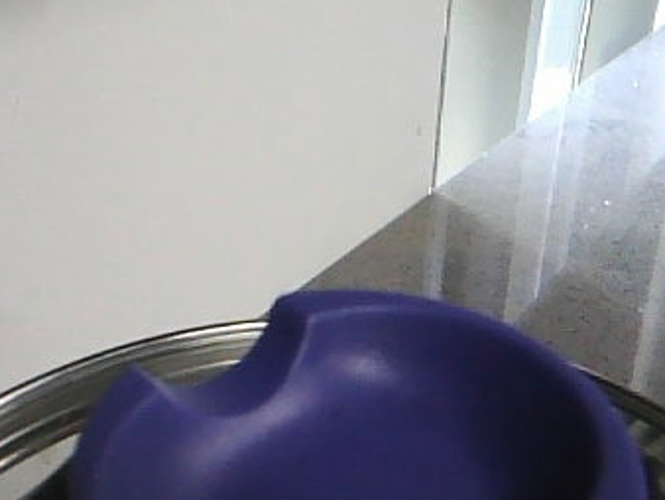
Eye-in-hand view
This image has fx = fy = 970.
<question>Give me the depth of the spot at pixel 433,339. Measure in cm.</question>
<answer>Close to 11.0 cm.</answer>
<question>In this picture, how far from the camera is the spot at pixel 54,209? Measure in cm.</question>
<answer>43.4 cm.</answer>
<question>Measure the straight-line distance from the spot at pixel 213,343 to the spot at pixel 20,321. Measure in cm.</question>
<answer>25.5 cm</answer>
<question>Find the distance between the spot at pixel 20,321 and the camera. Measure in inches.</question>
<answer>Around 17.2 in.</answer>
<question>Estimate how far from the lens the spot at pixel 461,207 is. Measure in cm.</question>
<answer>Depth: 78.1 cm.</answer>
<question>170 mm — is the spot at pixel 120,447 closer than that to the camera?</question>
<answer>Yes</answer>
